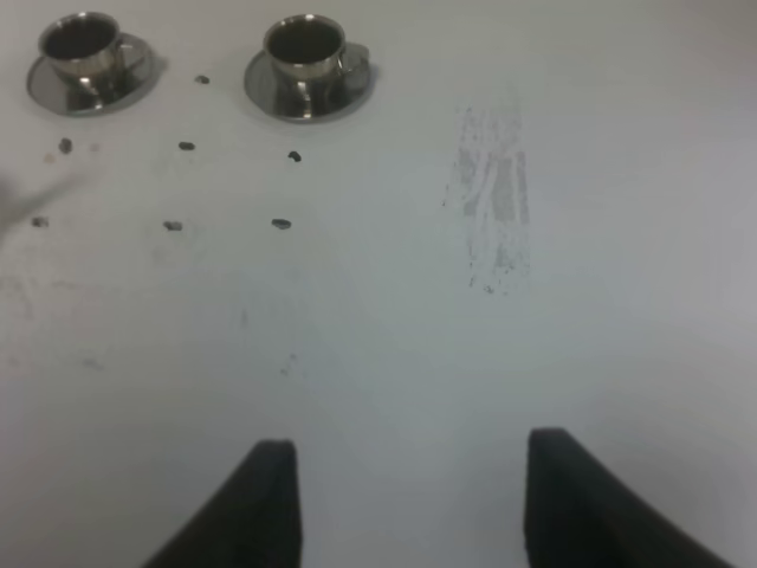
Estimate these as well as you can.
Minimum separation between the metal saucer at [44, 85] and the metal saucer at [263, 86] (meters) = 0.07
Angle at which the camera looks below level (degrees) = 54
